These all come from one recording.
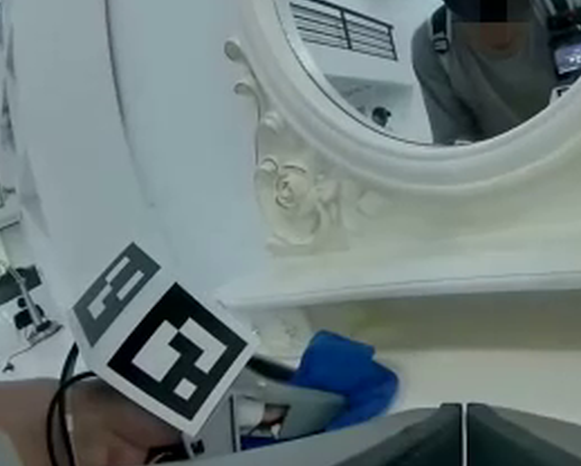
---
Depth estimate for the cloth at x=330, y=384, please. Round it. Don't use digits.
Eleven inches
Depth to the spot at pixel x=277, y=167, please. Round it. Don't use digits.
Twenty inches
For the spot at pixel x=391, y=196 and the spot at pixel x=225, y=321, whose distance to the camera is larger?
The spot at pixel x=391, y=196
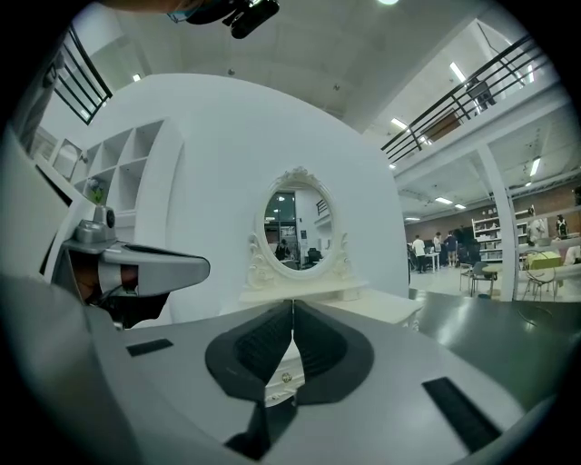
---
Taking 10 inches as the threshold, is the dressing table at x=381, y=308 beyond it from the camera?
Yes
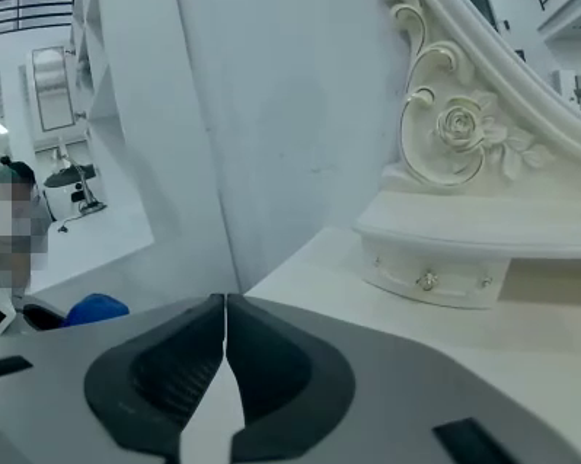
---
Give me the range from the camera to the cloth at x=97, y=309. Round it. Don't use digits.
Eight inches
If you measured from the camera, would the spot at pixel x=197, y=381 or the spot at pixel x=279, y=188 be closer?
The spot at pixel x=197, y=381
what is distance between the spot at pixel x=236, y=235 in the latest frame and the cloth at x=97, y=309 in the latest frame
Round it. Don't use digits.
Twenty-one inches
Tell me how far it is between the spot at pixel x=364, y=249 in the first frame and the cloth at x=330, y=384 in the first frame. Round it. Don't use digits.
Eight inches
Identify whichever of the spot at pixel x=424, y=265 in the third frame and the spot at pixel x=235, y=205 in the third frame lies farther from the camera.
The spot at pixel x=235, y=205 in the third frame
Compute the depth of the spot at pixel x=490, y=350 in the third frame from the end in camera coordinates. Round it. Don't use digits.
Ten inches
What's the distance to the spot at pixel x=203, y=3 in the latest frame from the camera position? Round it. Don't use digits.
Fifteen inches
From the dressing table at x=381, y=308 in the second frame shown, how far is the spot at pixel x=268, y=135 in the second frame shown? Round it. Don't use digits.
Fifty-two inches
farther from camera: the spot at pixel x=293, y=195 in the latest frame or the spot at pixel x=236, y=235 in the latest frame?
The spot at pixel x=236, y=235 in the latest frame
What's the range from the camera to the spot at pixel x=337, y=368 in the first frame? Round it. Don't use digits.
Eleven inches
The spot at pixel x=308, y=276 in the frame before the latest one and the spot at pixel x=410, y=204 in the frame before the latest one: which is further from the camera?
The spot at pixel x=410, y=204 in the frame before the latest one
